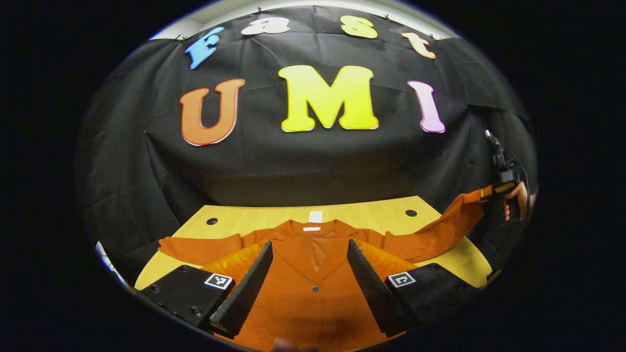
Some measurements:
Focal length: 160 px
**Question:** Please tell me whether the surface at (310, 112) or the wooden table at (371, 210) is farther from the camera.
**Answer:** The wooden table at (371, 210).

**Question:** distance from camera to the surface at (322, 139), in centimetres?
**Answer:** 53.2 centimetres.

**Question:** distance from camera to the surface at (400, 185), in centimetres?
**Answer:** 61.5 centimetres.

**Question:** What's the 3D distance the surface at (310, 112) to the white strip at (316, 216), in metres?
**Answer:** 0.434 metres.

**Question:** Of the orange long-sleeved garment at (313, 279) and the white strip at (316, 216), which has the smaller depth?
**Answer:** The orange long-sleeved garment.

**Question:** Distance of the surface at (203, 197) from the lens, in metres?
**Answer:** 0.663 metres.

